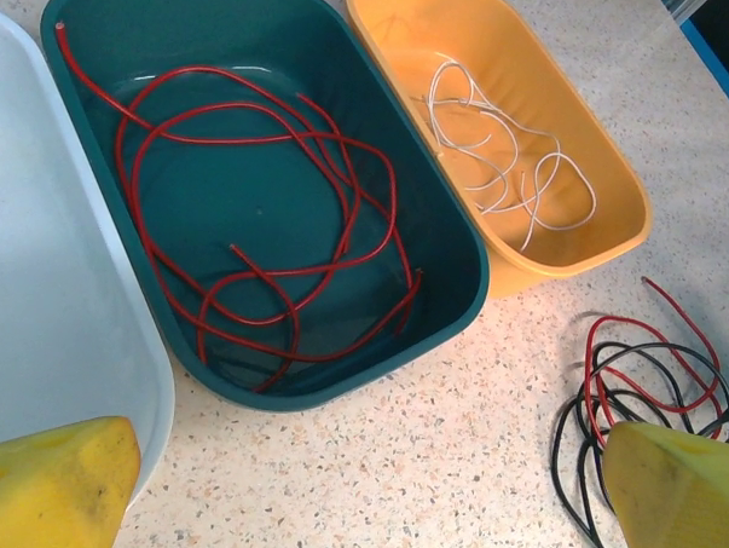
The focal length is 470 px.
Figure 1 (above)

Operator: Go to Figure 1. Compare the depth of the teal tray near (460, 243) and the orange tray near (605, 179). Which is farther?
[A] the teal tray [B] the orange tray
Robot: [B] the orange tray
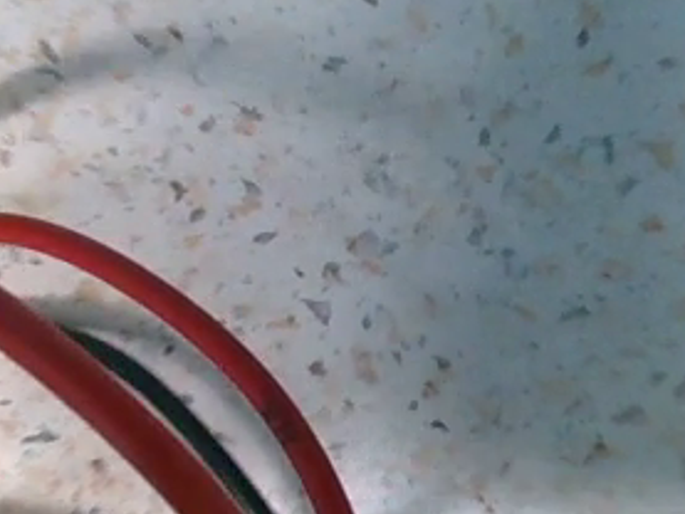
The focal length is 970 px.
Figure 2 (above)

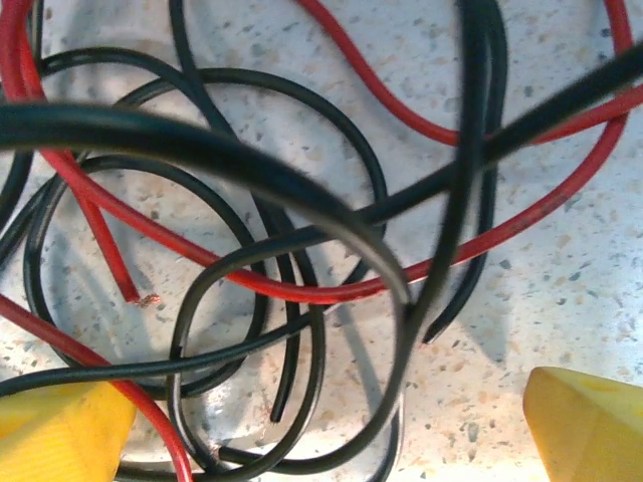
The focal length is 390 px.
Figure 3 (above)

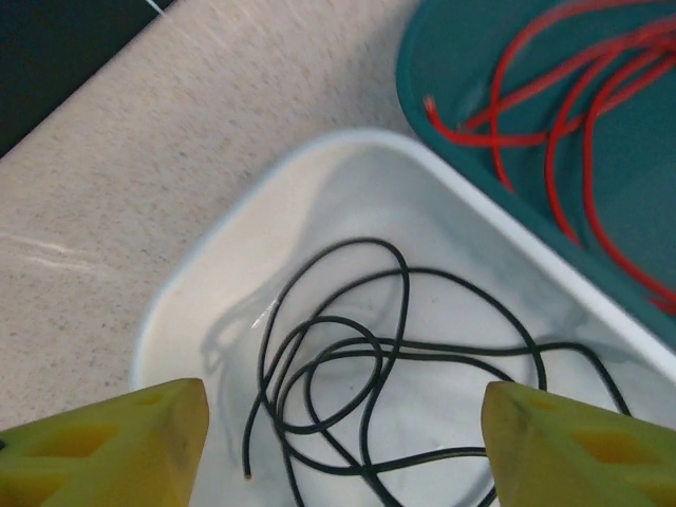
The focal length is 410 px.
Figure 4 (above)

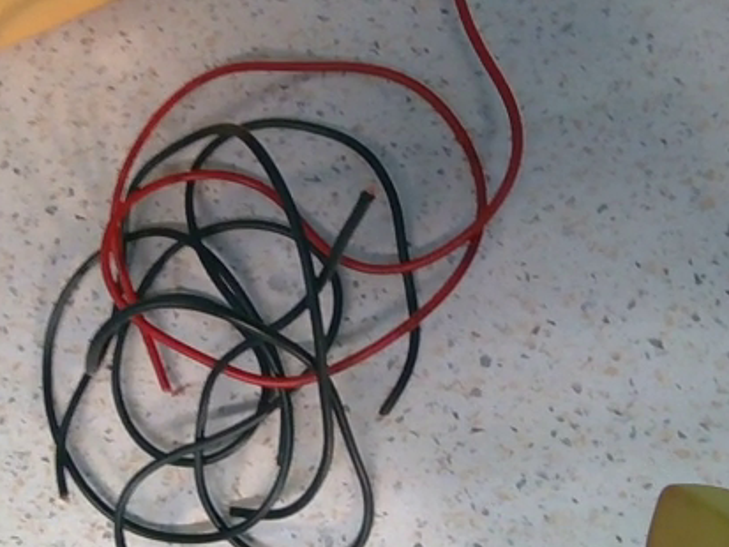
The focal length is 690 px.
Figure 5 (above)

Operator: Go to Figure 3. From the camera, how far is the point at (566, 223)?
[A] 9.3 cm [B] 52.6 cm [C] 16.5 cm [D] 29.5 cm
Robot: [A] 9.3 cm
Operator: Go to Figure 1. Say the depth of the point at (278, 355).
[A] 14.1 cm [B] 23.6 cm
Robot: [B] 23.6 cm
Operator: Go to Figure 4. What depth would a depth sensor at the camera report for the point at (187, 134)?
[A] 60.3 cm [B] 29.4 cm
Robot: [B] 29.4 cm
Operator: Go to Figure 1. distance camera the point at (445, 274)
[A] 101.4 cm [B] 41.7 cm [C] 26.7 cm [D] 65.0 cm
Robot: [C] 26.7 cm
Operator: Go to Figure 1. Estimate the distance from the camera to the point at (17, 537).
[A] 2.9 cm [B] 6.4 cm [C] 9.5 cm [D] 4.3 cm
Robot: [B] 6.4 cm
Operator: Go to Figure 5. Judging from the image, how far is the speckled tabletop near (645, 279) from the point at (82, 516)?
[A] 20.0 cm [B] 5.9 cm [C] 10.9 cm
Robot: [A] 20.0 cm
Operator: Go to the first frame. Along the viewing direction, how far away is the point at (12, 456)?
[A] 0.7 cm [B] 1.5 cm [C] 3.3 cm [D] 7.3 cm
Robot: [D] 7.3 cm
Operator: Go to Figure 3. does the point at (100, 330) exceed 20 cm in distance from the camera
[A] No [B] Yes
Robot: [A] No
